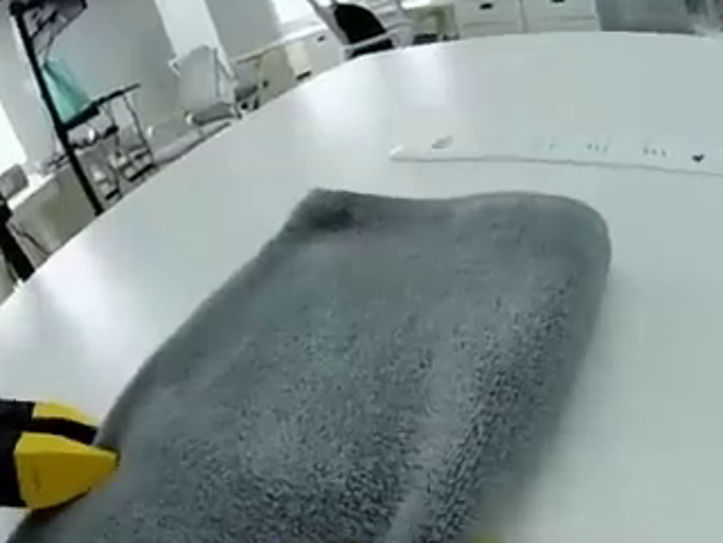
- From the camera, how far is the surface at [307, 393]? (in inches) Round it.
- 6 in
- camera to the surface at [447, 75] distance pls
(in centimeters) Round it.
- 60 cm
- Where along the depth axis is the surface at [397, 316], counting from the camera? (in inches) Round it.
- 7 in
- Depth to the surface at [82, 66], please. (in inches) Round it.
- 146 in
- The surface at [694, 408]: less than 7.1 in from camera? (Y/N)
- Y
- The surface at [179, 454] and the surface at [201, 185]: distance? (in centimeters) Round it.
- 41 cm
